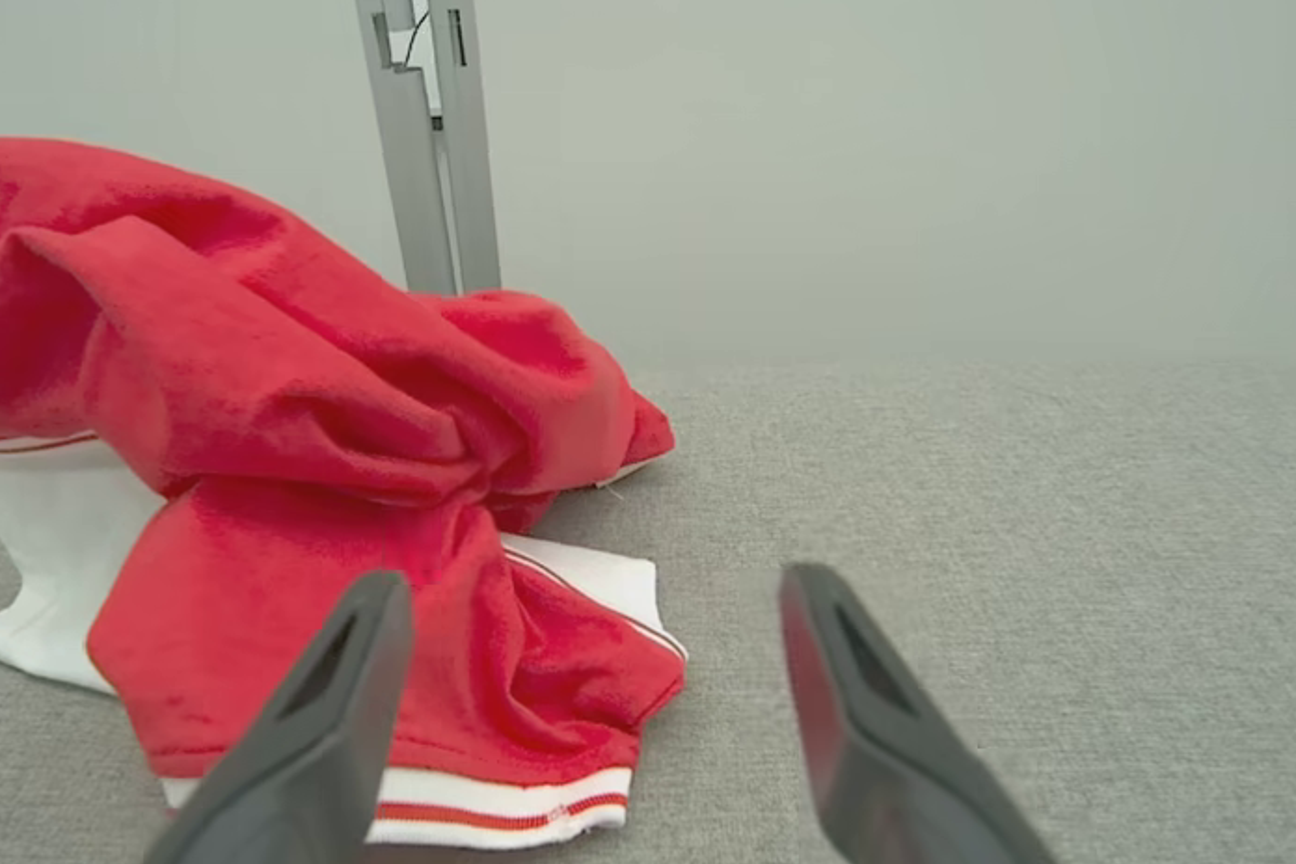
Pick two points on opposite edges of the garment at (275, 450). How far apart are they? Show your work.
Actual size ≈ 12.4 cm
Edge pixels: (156, 777), (348, 254)
Size in the image = √((348 − 156)² + (777 − 254)²) = 557 px
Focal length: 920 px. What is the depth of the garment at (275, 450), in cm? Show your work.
Distance from the camera = focal length × actual size ÷ size in the image = 920 × 12.4 ÷ 557 = 20.5 cm
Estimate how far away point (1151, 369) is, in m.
0.427
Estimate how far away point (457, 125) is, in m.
0.662
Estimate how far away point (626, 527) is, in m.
0.321
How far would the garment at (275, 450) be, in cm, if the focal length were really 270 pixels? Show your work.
Distance from the camera = focal length × actual size ÷ size in the image = 270 × 12.4 ÷ 557 = 6.0 cm
